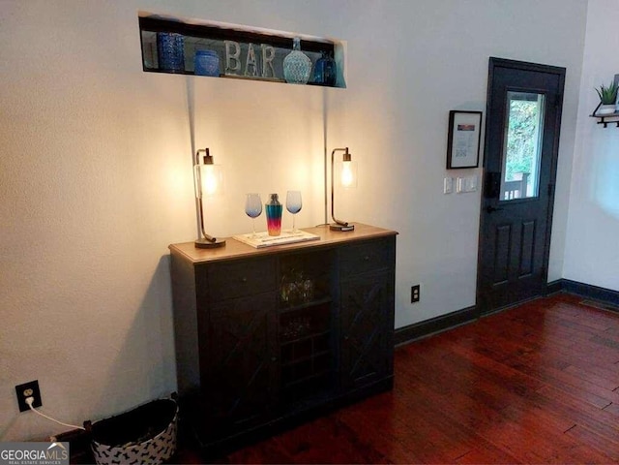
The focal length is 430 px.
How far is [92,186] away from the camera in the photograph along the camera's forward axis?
6.21ft

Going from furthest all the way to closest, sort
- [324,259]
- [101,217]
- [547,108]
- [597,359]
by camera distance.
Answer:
[547,108], [597,359], [324,259], [101,217]

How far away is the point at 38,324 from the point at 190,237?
0.75 metres

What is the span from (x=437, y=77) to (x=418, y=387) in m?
2.03

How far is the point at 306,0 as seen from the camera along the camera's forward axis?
2.31 meters

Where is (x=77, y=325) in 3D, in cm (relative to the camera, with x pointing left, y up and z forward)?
(105, -42, 194)

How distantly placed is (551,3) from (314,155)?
2.53 m

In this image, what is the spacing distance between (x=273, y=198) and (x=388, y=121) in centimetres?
107

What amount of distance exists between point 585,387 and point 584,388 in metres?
0.02

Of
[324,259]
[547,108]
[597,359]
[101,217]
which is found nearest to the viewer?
[101,217]

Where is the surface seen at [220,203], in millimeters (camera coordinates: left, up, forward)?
(467, 149, 2227)

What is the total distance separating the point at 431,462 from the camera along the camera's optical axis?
1.92 m

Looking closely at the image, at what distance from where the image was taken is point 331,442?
2.05m

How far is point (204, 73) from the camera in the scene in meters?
2.11

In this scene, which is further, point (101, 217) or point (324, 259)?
point (324, 259)

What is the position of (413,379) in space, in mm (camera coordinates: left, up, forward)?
(-635, -895, 2607)

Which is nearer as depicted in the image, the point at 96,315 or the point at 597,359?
the point at 96,315

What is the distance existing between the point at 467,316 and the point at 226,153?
92.2 inches

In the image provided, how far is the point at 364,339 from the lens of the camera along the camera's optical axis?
2355mm

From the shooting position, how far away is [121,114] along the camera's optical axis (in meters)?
1.92

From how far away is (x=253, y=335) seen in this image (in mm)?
1972

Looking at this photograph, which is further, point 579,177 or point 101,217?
point 579,177

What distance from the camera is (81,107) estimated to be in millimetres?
1829
